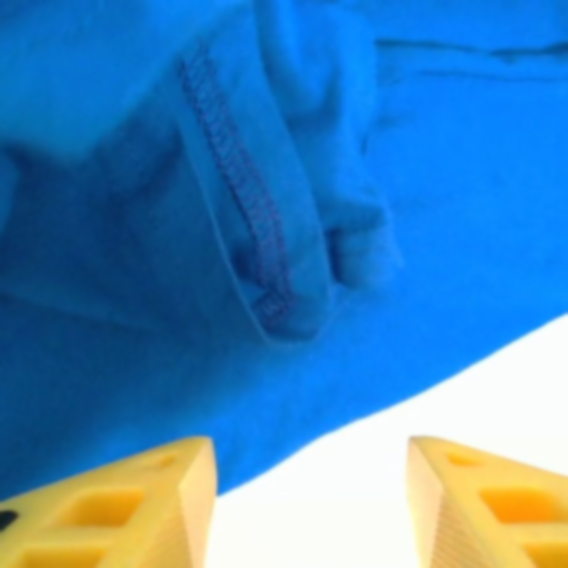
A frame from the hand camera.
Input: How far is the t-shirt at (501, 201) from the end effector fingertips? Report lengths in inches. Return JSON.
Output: {"estimate_in": 5.5}
